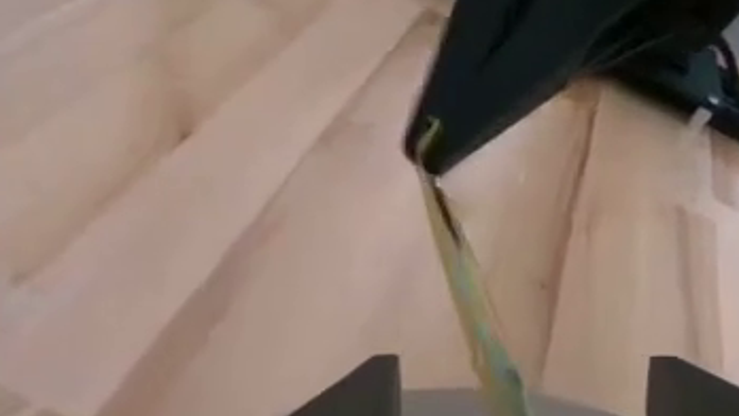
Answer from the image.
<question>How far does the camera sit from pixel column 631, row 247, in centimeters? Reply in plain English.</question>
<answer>The range from the camera to pixel column 631, row 247 is 36.8 centimeters.</answer>
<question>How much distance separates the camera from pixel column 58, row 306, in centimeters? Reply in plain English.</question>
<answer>The camera is separated from pixel column 58, row 306 by 24.5 centimeters.</answer>
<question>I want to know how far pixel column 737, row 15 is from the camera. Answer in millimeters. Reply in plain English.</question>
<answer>From where the picture was taken, pixel column 737, row 15 is about 142 millimeters away.</answer>
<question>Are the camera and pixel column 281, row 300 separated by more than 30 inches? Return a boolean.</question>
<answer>False</answer>
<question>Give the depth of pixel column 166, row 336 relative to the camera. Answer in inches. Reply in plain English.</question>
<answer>From where the picture was taken, pixel column 166, row 336 is about 9.8 inches away.</answer>
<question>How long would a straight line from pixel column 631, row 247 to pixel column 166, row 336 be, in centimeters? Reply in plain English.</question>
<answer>The distance separating pixel column 631, row 247 and pixel column 166, row 336 is roughly 24.8 centimeters.</answer>
